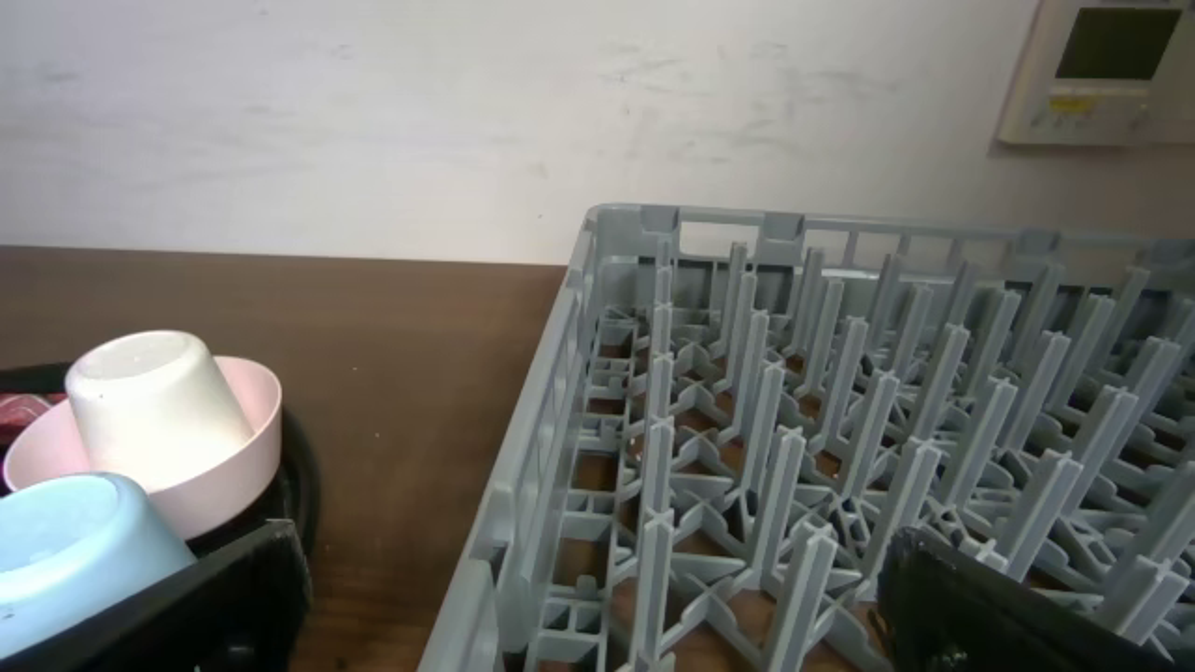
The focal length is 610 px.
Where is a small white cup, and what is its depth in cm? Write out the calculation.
Location: (163, 426)
Endpoints: (120, 338), (185, 479)
Size in pixels = √((185 - 120)² + (479 - 338)²) = 155 px
Real size ≈ 7.6 cm
Depth = focal length × real size / size in pixels = 610 × 7.6 / 155 = 29.9 cm
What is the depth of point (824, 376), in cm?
44.0
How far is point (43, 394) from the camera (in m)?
0.387
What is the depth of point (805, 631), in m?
0.215
